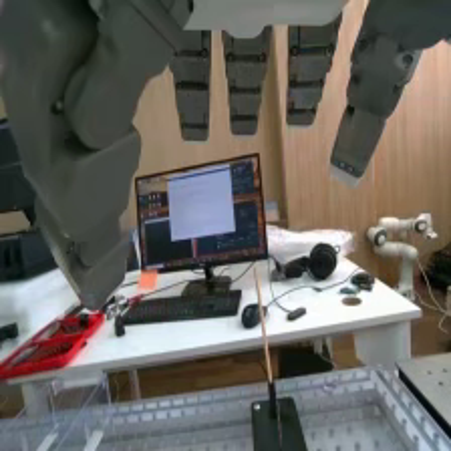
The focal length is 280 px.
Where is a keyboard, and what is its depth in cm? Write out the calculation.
Location: (224, 305)
Endpoints: (124, 314), (239, 302)
Span in the image = √((239 - 124)² + (314 - 302)²) = 116 px
Physical span ≈ 43.1 cm
Depth = focal length · physical span / span in the image = 280 · 43.1 / 116 = 104.0 cm
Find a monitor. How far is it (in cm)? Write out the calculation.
Location: (206, 216)
Endpoints: (140, 231), (264, 219)
Span in the image = √((264 - 140)² + (231 - 219)²) = 125 px
Physical span ≈ 53.3 cm
Depth = focal length · physical span / span in the image = 280 · 53.3 / 125 = 119.4 cm
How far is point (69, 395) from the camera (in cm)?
45.4
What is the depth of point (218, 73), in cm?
272.6
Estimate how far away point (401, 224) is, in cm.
252.6
